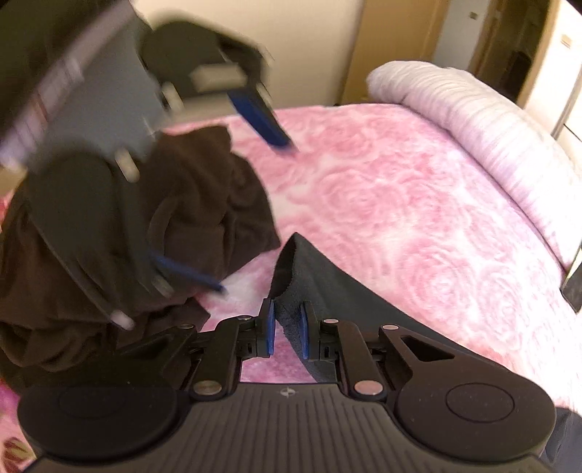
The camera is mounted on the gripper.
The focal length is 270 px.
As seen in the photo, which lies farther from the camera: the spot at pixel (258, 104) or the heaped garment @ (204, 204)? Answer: the heaped garment @ (204, 204)
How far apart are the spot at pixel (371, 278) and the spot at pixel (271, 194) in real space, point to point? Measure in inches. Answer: approximately 5.7 inches
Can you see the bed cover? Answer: yes
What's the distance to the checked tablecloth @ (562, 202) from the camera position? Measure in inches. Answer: not in this picture
